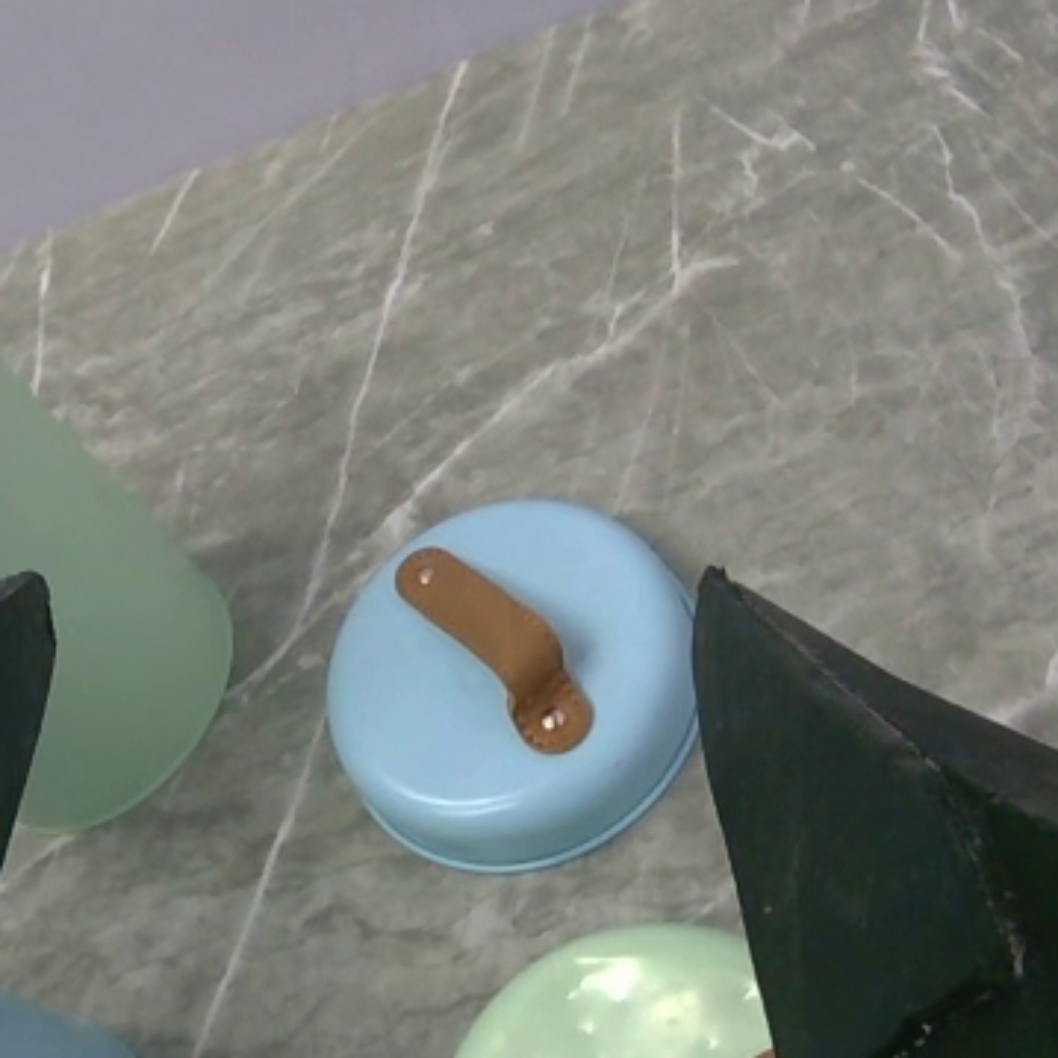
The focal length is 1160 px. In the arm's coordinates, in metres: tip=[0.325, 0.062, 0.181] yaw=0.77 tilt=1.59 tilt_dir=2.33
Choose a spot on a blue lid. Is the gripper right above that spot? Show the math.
Blue lid: at (431, 750)
Going straight down, the gripper lands at: (680, 965)
Error right in the picture ≈ -0.058 m
Error up in the picture ≈ 0.062 m
Picture right, in the arm's axes = (cos(yaw), sin(yaw)) = (cos(0.77), sin(0.77)) = (0.718, 0.696)
Picture up, in the arm's axes = (-sin(yaw), cos(yaw)) = (-0.696, 0.718)
Move = error right × picture right + error up × picture up = -0.058 × (0.718, 0.696) + 0.062 × (-0.696, 0.718) = (-0.085, 0.004) m
New position = tip + move = (0.325, 0.062) + (-0.085, 0.004) = (0.240, 0.066) m
Length of the move = √((-0.085)² + 0.004²) = 0.085 m
Lined up (within 0.02 m)? 0.085 ≥ 0.02, so no
